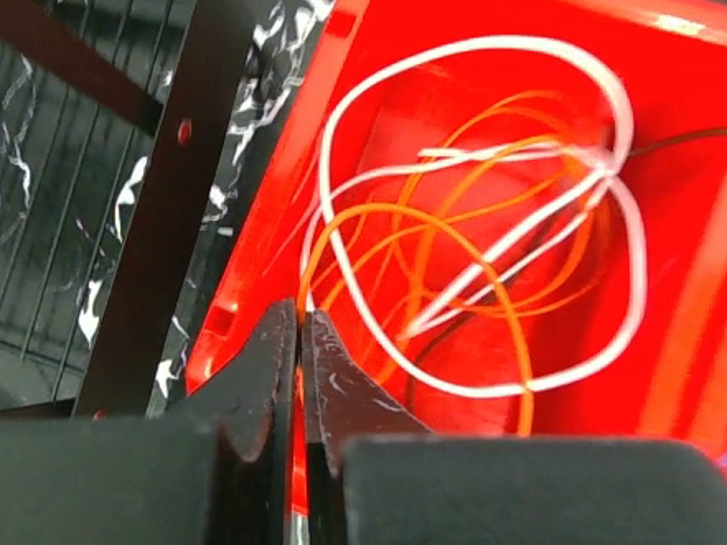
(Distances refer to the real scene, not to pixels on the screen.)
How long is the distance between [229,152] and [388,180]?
6.5 cm

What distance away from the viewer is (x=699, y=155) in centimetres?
18.1

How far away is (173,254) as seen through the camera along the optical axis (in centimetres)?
21.9

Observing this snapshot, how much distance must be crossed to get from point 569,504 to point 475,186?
0.712ft

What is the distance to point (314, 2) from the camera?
0.845 ft

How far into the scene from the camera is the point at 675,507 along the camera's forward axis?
3.4 cm

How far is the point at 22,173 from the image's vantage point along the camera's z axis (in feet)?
0.858

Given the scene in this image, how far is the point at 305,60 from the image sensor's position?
0.256m

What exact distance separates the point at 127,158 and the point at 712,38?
0.209 metres

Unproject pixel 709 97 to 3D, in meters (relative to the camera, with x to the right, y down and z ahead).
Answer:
(0.095, -0.048, 0.181)

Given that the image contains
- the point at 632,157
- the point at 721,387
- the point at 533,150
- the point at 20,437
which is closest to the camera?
the point at 20,437

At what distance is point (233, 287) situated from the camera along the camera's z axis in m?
0.172

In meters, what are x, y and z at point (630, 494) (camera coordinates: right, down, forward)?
(0.013, 0.011, 0.034)

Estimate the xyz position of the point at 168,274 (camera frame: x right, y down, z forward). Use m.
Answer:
(-0.068, 0.001, 0.220)

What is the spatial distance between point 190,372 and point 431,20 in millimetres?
128

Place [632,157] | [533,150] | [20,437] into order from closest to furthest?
[20,437] < [632,157] < [533,150]

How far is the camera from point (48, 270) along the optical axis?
25.7cm

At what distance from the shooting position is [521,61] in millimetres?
207

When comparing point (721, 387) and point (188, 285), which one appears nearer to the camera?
point (721, 387)

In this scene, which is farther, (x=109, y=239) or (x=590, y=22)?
(x=109, y=239)

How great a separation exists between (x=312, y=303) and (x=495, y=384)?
2.88 inches

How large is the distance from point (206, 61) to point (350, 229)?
8.1 centimetres

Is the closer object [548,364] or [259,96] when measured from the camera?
[548,364]
